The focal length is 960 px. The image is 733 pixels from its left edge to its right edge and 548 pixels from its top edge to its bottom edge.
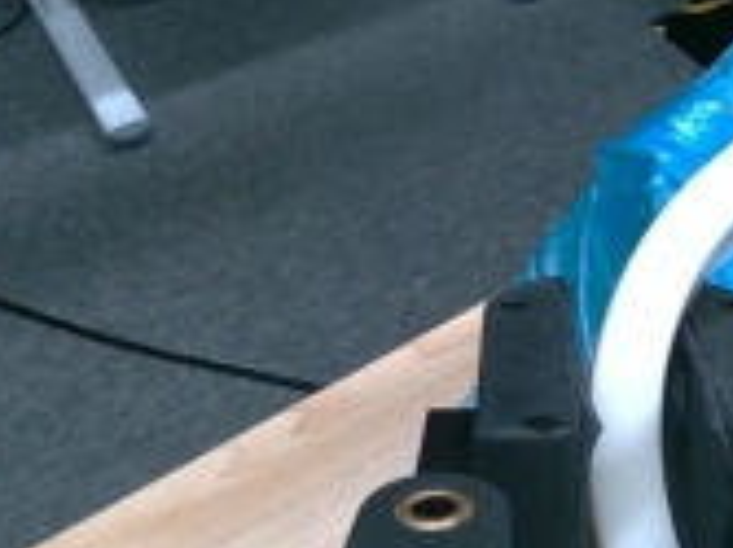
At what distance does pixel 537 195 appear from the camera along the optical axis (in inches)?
55.22

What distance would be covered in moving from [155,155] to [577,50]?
0.707 meters

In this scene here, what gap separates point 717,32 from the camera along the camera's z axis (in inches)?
61.16

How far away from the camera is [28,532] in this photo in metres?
1.144

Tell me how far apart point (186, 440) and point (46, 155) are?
575mm

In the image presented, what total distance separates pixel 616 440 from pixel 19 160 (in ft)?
5.124

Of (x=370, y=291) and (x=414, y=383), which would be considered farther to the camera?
(x=370, y=291)

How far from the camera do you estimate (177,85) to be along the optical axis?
162.5cm

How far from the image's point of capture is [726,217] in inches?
3.73

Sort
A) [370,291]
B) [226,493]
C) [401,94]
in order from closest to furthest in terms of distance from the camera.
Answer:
[226,493], [370,291], [401,94]

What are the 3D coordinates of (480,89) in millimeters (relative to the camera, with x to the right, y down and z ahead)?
(191, -300, 1559)

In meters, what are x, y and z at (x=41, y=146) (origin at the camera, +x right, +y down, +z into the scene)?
(-0.484, -0.192, 1.557)

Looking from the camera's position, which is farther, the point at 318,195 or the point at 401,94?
the point at 401,94

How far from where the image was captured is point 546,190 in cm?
140.5

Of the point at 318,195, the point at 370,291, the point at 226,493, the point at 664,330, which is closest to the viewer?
the point at 664,330

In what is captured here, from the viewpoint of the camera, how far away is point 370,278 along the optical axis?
4.368ft

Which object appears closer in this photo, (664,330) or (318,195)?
(664,330)

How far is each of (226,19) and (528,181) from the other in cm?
64.7

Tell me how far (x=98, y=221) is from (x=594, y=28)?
876mm

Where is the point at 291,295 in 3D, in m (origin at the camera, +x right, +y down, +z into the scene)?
(-0.095, 0.031, 1.326)

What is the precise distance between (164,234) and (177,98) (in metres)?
0.293

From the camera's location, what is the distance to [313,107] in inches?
61.56

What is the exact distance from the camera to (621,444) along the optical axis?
8.5 centimetres
